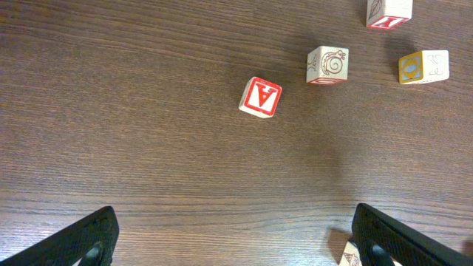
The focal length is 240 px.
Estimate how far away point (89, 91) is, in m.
0.23
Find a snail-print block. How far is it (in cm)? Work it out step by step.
Location: (327, 59)
Opposite edges: (307, 64), (347, 67)
Apparent span = √((347 − 307)² + (67 − 64)²) = 40 px
Physical span ≈ 3.8 cm
Depth = focal length × physical span / apparent span = 240 × 3.8 / 40 = 22.8 cm
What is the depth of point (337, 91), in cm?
26.8
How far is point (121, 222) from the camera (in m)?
0.24
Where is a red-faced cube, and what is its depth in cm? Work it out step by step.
Location: (261, 94)
Opposite edges: (254, 114), (267, 81)
Apparent span = √((267 − 254)² + (114 − 81)²) = 35 px
Physical span ≈ 3.3 cm
Depth = focal length × physical span / apparent span = 240 × 3.3 / 35 = 22.6 cm
